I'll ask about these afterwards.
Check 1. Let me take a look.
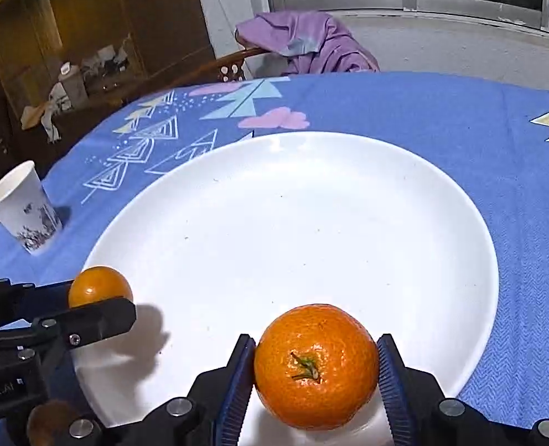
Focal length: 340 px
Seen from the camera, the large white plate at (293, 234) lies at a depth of 232 millimetres.
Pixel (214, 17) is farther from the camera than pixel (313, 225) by 990 millimetres.
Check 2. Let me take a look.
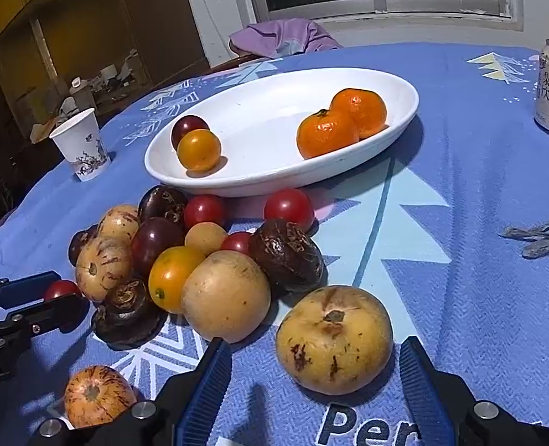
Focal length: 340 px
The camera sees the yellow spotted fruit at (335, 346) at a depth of 107 millimetres.
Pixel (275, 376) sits 143 millimetres from the camera.
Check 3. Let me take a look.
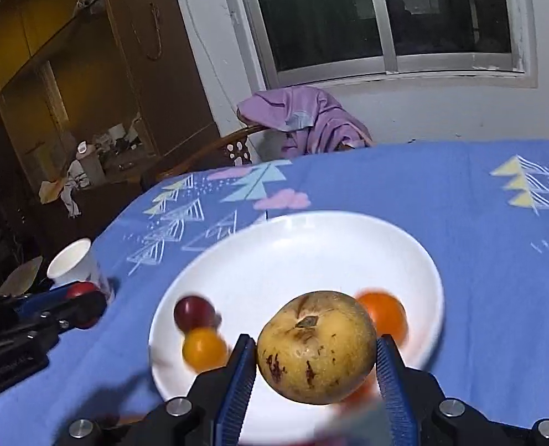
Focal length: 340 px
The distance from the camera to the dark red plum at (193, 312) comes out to 287 millimetres.
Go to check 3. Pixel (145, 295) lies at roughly 400 millimetres from the camera.
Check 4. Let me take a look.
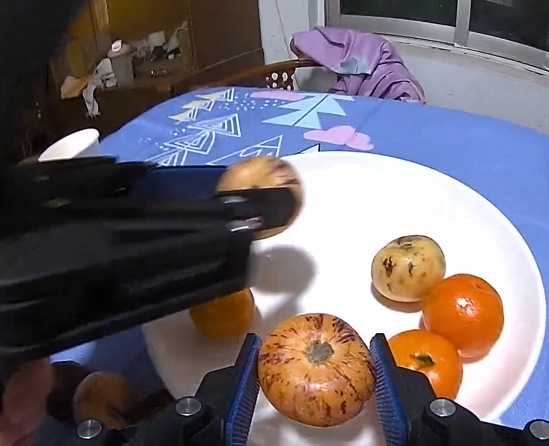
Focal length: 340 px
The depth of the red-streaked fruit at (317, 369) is 98 millimetres.
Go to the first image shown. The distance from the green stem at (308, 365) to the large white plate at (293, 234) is 137 millimetres.
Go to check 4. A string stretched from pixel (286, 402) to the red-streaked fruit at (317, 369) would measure 15 millimetres.
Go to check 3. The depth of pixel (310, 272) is 338 millimetres.
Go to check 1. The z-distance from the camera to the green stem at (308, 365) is 101 millimetres.
